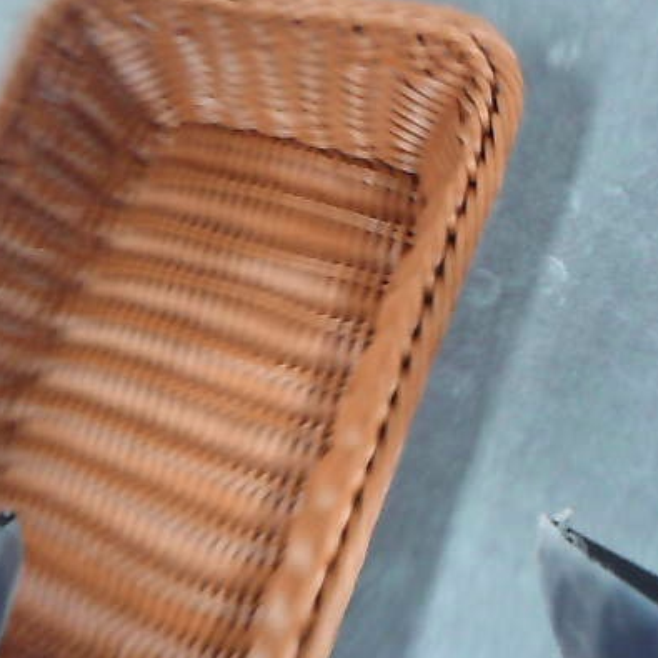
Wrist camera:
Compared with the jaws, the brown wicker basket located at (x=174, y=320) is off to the left.
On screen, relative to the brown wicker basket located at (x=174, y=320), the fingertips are lower.
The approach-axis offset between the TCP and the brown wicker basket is 18.0 centimetres.
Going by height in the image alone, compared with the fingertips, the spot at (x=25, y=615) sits lower.
